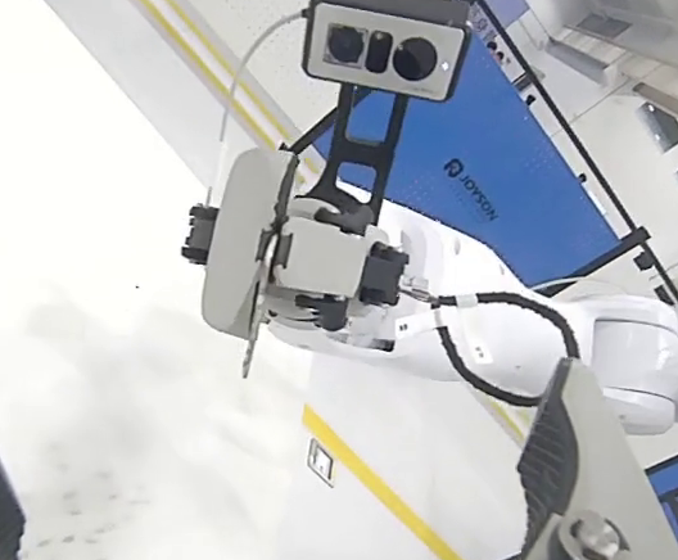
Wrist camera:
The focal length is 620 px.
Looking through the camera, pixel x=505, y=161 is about 289.5 cm away.
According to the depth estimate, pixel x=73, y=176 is 49.3 cm from the camera.
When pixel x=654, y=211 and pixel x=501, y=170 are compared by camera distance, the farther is pixel x=654, y=211.
